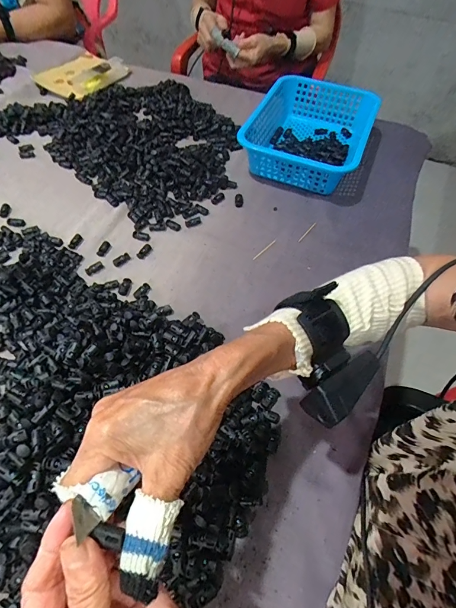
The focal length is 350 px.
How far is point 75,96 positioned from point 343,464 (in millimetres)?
917

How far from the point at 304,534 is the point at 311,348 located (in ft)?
0.76

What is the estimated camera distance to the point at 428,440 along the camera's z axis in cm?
31.9

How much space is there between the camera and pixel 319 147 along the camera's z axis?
726mm

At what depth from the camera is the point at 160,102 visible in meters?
0.81

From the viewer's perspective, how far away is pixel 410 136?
0.78 metres

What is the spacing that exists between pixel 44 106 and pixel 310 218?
66.3 cm

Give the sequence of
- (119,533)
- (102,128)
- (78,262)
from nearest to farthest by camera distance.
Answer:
(119,533), (78,262), (102,128)

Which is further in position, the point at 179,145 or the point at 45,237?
the point at 179,145

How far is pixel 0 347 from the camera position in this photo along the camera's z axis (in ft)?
1.51

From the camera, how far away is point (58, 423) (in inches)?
14.11

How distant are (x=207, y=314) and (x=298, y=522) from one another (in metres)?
0.28

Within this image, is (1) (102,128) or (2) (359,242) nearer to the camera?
(2) (359,242)

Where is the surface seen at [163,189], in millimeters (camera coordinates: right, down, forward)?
(-121, -214, 646)

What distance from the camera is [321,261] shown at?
579 mm

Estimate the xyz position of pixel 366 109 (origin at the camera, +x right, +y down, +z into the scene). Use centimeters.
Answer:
(29.3, -41.0, 73.3)

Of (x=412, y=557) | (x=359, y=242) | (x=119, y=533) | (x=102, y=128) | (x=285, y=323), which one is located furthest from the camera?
(x=102, y=128)

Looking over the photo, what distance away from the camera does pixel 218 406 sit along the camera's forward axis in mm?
209

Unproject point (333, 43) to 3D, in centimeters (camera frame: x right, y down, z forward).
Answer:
(29.4, -72.8, 96.8)

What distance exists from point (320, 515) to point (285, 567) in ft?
0.20

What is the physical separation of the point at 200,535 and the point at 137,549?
0.19 meters

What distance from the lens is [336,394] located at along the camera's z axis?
25.6 cm

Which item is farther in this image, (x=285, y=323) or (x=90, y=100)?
(x=90, y=100)
